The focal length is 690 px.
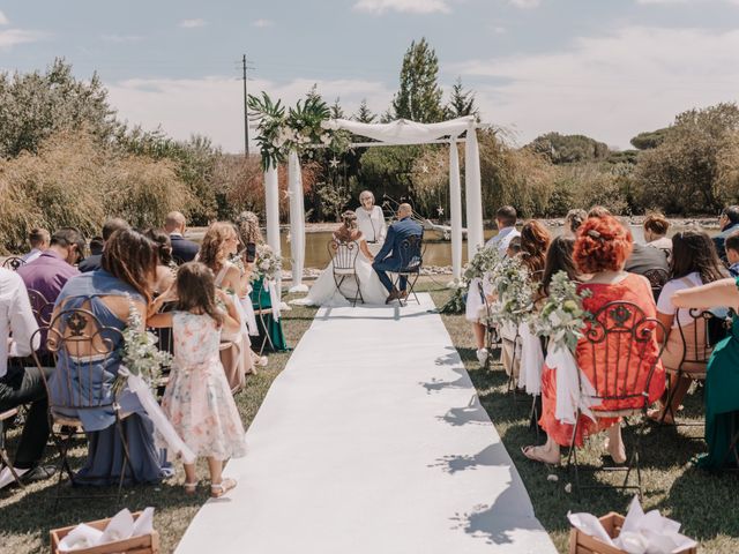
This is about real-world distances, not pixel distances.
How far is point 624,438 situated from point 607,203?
1392 inches

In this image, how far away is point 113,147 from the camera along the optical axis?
3650cm

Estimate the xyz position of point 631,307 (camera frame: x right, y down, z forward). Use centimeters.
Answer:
(147, 17, 386)

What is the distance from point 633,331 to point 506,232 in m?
3.64

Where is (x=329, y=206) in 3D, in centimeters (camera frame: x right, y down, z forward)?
(-195, -348, 3372)

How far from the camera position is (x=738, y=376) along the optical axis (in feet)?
13.3

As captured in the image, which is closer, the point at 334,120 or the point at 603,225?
the point at 603,225

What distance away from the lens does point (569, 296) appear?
3.83 m

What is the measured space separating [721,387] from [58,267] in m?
4.84

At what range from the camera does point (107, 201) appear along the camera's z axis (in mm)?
23484

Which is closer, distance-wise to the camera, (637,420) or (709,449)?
(709,449)

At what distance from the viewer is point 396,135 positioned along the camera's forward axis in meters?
11.6

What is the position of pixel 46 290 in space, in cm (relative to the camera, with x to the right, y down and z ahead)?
(-252, 10, 537)

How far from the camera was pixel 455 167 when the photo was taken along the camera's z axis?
40.6 feet

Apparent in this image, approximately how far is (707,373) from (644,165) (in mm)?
39162

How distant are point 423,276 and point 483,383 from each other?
844cm

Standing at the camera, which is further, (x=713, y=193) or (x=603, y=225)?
(x=713, y=193)

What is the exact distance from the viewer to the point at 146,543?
2926 millimetres

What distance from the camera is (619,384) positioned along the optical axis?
3.97 m

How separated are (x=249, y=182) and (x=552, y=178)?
17050mm

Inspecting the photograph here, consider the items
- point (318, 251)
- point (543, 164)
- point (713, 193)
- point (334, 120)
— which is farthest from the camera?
point (713, 193)

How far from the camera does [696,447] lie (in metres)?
4.70

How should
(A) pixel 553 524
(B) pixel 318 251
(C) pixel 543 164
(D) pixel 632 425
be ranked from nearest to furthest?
1. (A) pixel 553 524
2. (D) pixel 632 425
3. (B) pixel 318 251
4. (C) pixel 543 164
